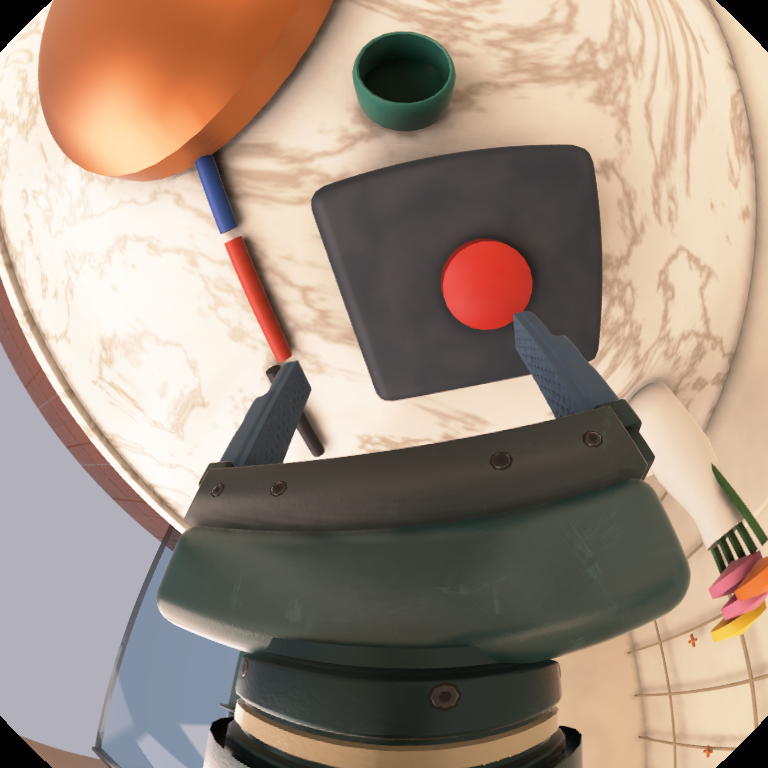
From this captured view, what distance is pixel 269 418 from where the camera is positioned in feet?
0.396

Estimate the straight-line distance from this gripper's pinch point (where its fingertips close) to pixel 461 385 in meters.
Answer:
0.079

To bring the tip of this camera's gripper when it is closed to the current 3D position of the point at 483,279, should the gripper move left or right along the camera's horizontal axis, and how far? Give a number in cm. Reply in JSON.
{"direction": "right", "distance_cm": 4.3}

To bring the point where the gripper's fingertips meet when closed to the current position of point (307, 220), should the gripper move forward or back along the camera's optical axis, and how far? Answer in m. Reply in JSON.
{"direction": "forward", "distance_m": 0.081}

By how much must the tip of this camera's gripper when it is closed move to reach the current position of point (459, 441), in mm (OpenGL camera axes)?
(6, -28, 87)

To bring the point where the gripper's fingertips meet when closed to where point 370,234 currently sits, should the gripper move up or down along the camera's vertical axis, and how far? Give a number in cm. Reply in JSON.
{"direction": "up", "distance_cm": 6.8}

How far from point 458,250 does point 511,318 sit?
2.02 inches

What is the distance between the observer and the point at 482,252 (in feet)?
0.483

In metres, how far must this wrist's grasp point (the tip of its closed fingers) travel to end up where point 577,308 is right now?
0.125

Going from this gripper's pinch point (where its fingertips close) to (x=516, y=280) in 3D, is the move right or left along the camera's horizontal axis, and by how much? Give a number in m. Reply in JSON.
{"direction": "right", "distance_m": 0.062}

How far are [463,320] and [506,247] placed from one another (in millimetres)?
50

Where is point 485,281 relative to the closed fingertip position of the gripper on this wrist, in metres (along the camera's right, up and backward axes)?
(0.044, 0.040, -0.001)

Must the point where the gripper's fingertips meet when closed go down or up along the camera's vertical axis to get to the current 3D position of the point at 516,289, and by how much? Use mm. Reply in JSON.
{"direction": "up", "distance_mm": 37}

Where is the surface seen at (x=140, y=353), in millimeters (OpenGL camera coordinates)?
(-329, 41, -321)

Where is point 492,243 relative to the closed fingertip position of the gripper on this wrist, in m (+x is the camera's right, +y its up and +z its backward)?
(0.048, 0.060, 0.006)

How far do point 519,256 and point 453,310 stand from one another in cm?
5.0

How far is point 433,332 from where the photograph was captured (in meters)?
0.191

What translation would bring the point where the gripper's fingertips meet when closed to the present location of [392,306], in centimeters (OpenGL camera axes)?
(-0.6, 3.2, -3.1)

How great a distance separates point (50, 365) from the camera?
32.7 centimetres

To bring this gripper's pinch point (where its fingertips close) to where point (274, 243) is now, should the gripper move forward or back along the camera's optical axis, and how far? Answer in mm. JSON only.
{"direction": "forward", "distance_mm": 93}
